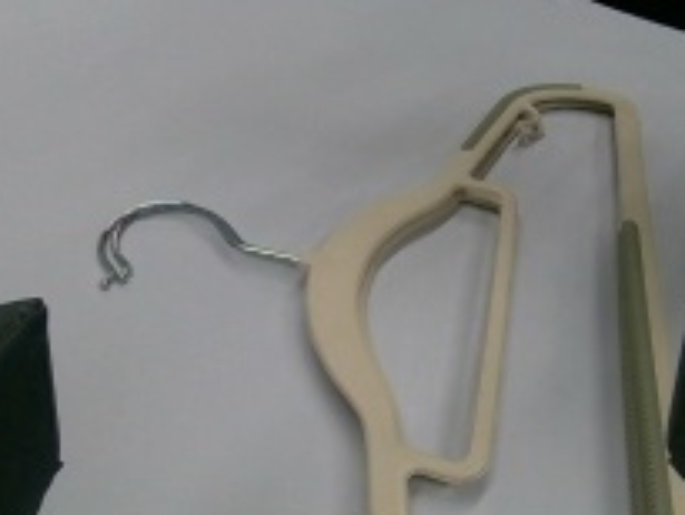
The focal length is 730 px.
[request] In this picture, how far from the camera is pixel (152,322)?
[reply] Approximately 0.246 m.
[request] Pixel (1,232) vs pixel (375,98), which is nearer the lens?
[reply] I'd say pixel (1,232).
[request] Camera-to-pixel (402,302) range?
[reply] Its depth is about 0.275 m.
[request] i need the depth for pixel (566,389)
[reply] Somewhere near 0.254 m.
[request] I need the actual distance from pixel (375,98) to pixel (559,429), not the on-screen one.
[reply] I get 0.216 m.
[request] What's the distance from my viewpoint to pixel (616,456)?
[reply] Somewhere near 0.235 m.
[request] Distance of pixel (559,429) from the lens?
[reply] Depth: 0.240 m.
